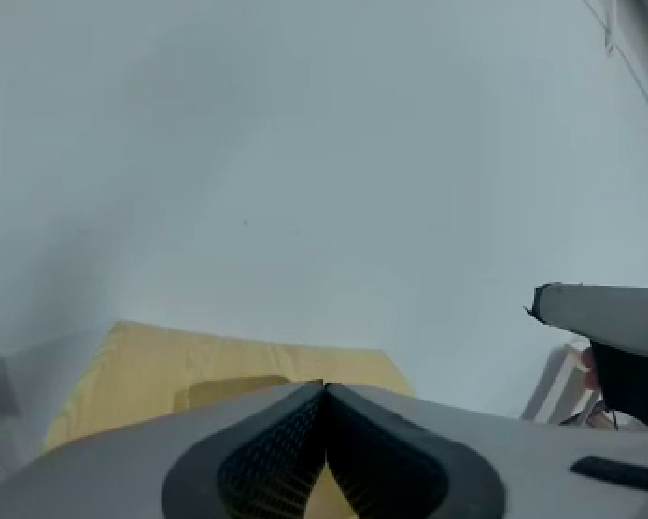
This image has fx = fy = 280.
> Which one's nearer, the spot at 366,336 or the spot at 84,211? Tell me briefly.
The nearer one is the spot at 84,211.
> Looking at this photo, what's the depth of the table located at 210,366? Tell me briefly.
459 millimetres.
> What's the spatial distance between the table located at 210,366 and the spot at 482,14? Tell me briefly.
It comes to 994 millimetres.
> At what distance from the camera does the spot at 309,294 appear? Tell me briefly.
577 millimetres, roughly.
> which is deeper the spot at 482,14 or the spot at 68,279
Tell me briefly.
Probably the spot at 482,14.
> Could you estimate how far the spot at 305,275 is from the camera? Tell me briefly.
I'd estimate 563 millimetres.
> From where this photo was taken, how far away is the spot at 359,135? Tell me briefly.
Close to 511 millimetres.
